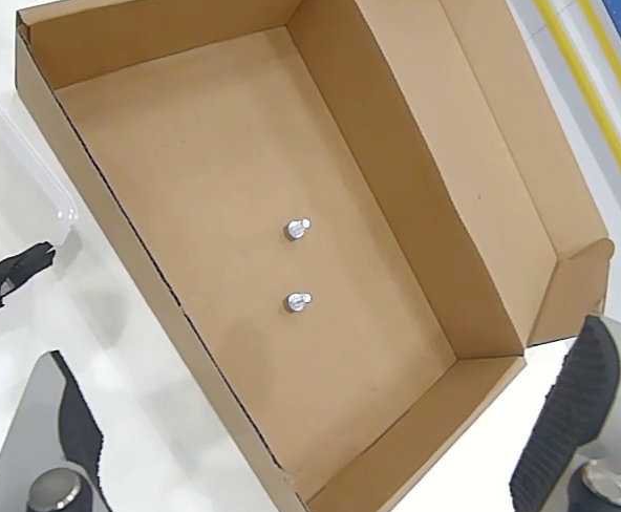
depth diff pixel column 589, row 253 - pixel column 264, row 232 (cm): 16.6
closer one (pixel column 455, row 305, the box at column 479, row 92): pixel column 455, row 305
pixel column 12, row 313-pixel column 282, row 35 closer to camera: pixel column 12, row 313
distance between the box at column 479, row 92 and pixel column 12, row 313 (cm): 46.1
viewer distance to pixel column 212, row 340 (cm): 32.6
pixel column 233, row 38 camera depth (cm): 38.5
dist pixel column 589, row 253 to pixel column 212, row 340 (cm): 42.2
